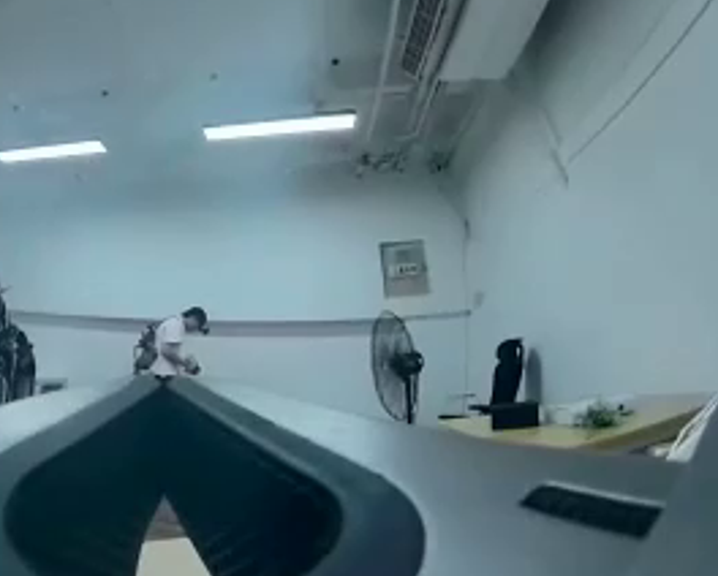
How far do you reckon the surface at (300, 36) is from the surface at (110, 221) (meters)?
3.106 m
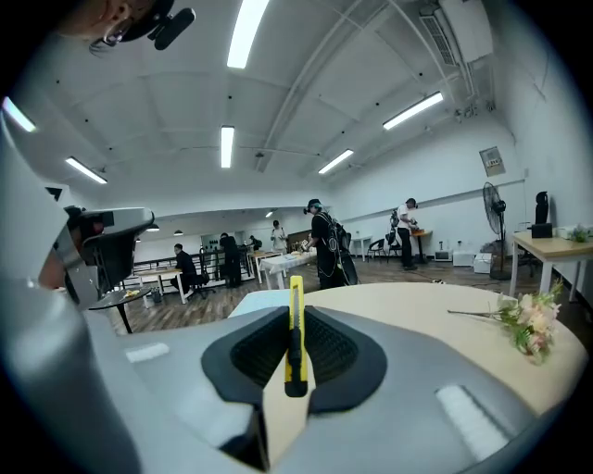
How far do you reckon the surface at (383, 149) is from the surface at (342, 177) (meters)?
1.888 m
